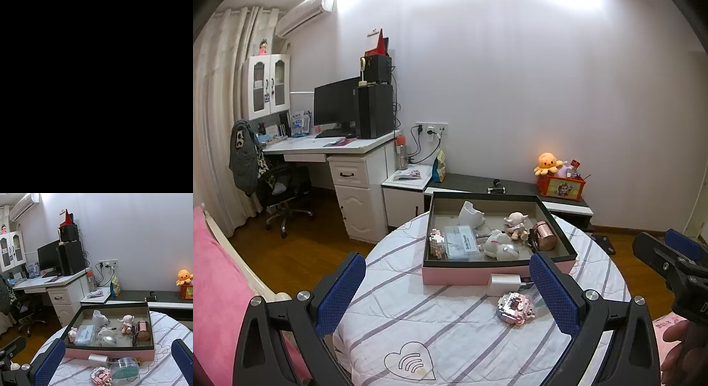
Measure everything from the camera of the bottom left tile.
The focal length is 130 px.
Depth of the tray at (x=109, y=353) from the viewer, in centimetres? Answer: 29.5
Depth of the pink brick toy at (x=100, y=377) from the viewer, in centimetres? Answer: 24.6
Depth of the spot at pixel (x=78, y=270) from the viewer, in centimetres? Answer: 148.3
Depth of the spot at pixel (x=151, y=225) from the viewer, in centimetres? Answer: 112.9
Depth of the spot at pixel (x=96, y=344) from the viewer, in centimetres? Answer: 38.1
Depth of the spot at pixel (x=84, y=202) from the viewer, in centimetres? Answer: 134.3
